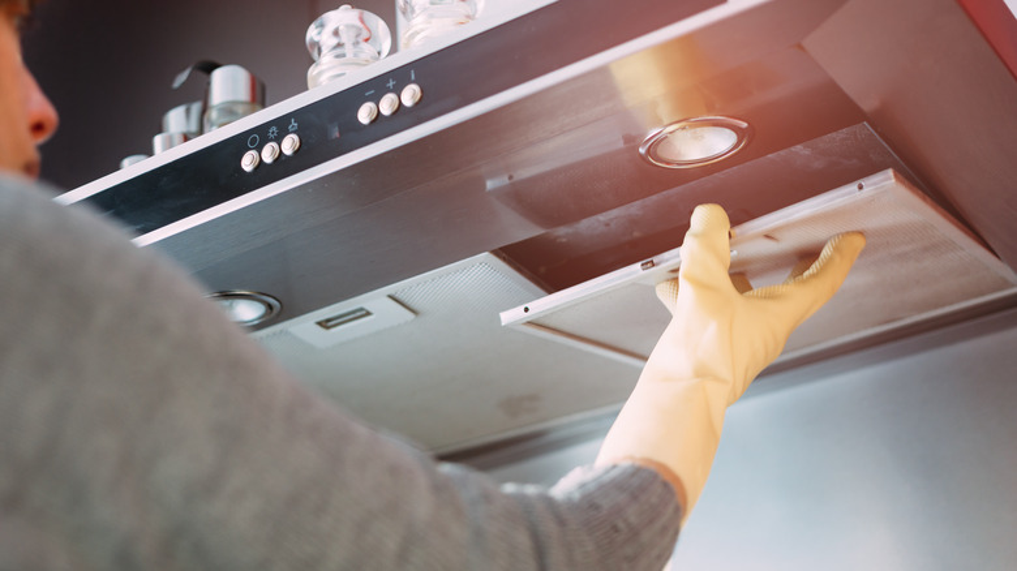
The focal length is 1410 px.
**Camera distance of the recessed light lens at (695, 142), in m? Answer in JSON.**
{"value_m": 0.910}

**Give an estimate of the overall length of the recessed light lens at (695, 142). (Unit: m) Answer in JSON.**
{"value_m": 0.072}

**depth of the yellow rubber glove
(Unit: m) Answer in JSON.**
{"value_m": 0.893}

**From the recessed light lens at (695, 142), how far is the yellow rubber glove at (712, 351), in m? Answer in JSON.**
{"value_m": 0.136}

